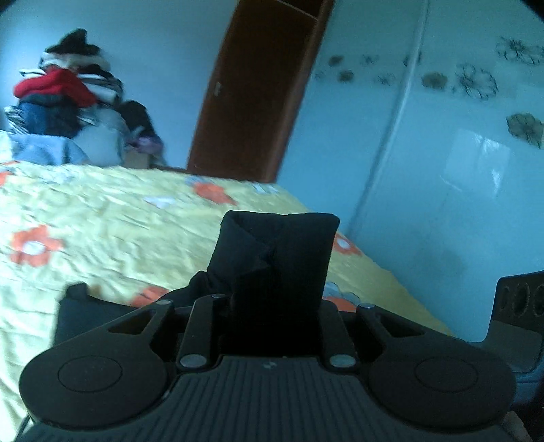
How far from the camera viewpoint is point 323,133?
1214 mm

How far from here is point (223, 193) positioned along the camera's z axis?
0.628 meters

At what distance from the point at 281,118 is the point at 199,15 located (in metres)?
1.400

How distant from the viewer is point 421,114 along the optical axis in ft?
2.341

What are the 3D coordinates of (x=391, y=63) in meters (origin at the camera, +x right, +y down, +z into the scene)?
(0.519, -0.704, 0.820)

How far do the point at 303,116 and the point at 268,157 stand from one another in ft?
4.098

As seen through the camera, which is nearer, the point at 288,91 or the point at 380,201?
the point at 380,201

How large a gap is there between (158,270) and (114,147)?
5.564ft

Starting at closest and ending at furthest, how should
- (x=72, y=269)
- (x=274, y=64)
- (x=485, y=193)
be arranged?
(x=72, y=269) → (x=485, y=193) → (x=274, y=64)

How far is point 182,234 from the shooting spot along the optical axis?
40.8 cm

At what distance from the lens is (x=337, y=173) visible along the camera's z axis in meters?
1.110

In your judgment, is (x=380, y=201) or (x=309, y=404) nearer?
(x=309, y=404)

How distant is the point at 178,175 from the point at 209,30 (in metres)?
2.115

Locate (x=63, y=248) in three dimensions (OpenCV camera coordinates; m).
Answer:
(-0.291, 0.028, 0.269)

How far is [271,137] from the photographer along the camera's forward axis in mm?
2563

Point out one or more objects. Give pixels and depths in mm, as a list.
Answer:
- bed [102, 217]: 366 mm
- brown door [258, 88]: 2276 mm

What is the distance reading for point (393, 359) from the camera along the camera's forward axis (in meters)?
0.057

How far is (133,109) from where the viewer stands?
180.2 centimetres
